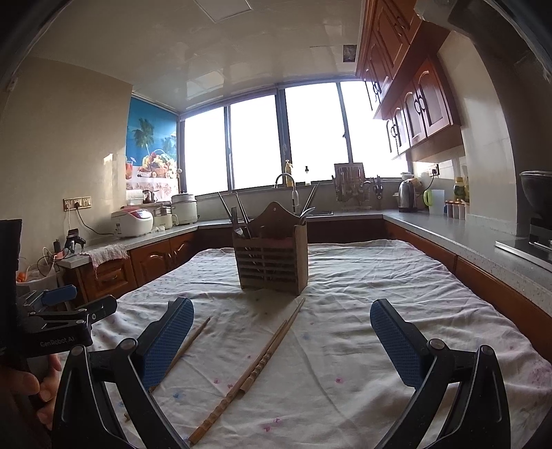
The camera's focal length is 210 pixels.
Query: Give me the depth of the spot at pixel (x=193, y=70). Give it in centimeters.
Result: 143.5 cm
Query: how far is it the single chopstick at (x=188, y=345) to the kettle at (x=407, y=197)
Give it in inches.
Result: 59.6 in
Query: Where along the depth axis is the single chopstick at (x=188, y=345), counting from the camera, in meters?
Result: 0.258 m
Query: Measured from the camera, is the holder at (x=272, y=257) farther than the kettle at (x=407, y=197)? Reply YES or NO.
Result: NO
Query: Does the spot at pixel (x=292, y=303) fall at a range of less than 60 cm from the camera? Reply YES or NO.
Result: YES
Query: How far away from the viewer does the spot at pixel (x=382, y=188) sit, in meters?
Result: 1.611 m
